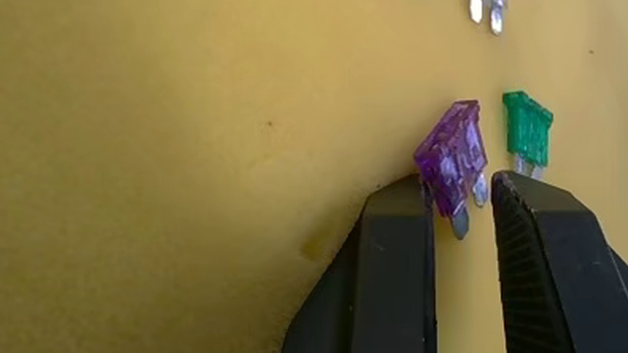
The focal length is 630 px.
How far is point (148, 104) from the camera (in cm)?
6.1
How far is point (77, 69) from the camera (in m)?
0.056
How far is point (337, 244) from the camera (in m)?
0.079
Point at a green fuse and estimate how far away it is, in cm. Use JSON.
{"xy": [531, 121], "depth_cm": 13.9}
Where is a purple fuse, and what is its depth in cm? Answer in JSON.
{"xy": [450, 158], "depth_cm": 10.1}
